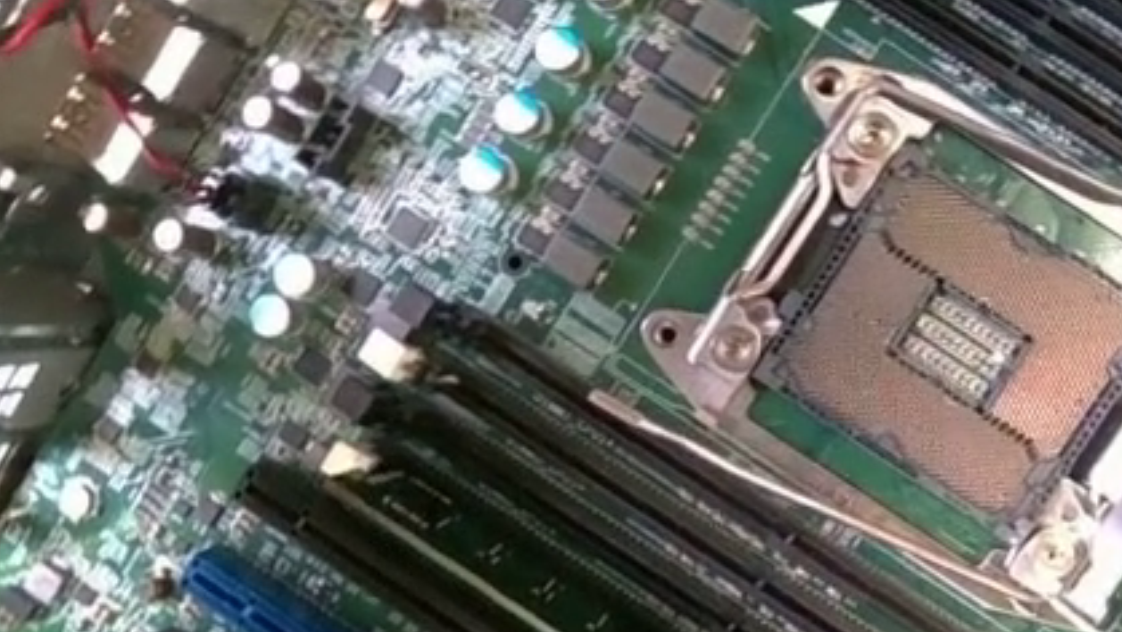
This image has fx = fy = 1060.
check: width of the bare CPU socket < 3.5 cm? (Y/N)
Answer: N
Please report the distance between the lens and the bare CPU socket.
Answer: The depth is 19.6 cm.
